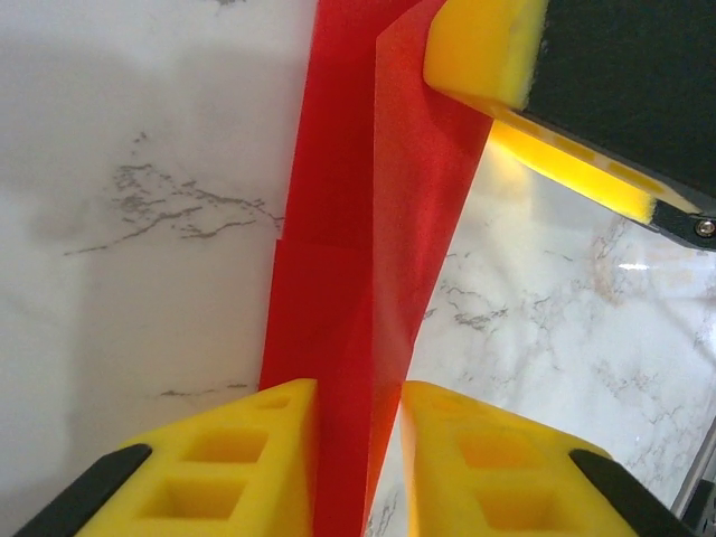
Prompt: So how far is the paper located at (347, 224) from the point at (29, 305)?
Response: approx. 58 mm

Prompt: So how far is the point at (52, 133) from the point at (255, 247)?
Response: approx. 38 mm

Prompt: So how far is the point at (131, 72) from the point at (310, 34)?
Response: approx. 40 mm

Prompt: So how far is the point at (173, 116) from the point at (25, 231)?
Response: approx. 30 mm

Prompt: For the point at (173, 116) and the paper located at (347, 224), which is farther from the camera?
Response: the paper located at (347, 224)

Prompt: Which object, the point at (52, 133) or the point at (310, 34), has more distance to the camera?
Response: the point at (310, 34)

